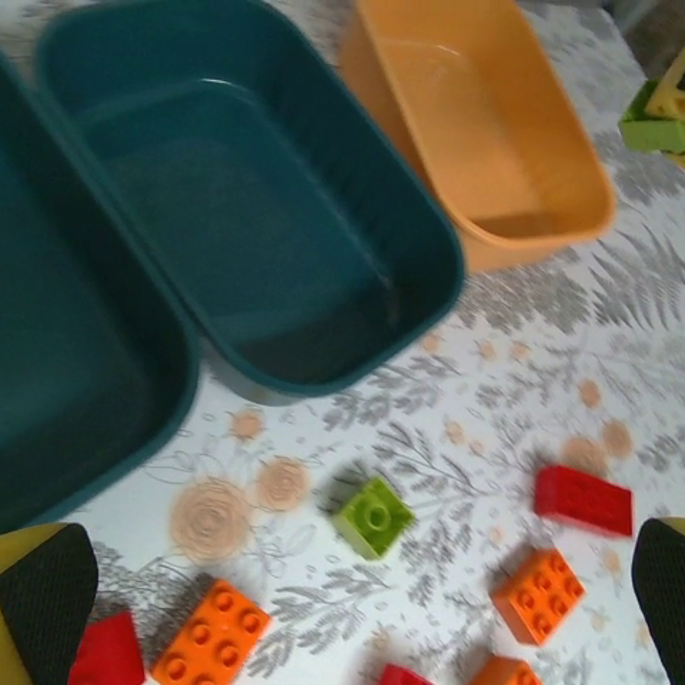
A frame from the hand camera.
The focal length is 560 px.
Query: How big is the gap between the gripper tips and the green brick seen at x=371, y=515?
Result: About 9 in.
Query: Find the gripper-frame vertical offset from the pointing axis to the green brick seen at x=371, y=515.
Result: Down 6 in.
